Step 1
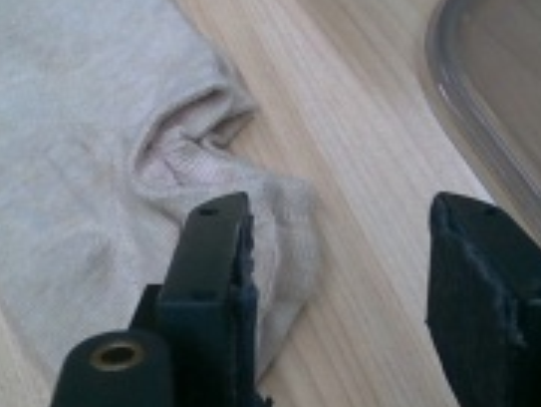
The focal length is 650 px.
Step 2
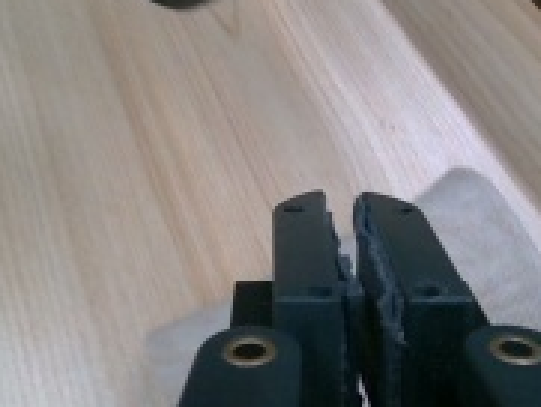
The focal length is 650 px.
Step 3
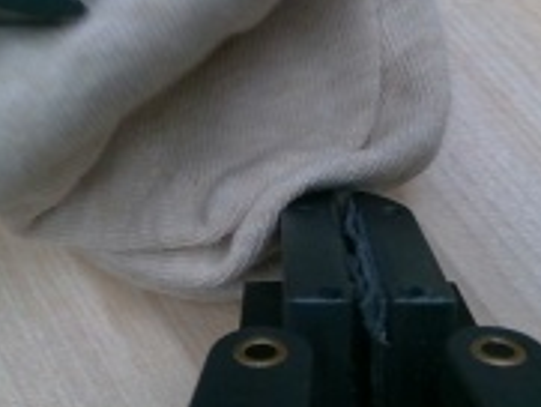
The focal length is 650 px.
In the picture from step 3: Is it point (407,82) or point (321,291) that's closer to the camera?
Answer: point (321,291)
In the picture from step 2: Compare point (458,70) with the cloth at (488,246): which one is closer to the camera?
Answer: cloth at (488,246)
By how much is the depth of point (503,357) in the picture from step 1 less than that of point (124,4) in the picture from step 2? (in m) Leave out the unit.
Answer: 0.152
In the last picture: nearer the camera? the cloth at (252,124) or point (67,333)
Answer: cloth at (252,124)
